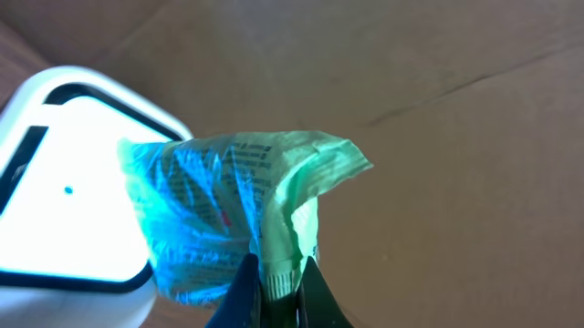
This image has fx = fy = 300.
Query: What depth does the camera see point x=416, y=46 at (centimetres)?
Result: Approx. 17.8 cm.
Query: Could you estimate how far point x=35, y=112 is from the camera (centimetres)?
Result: Approx. 11.1 cm.
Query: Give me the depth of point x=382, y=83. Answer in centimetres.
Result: Approx. 19.7 cm.
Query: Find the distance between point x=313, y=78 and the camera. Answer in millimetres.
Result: Approx. 201 mm.
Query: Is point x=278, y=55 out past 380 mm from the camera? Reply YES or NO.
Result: NO.
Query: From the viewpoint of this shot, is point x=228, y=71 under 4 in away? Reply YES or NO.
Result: NO.
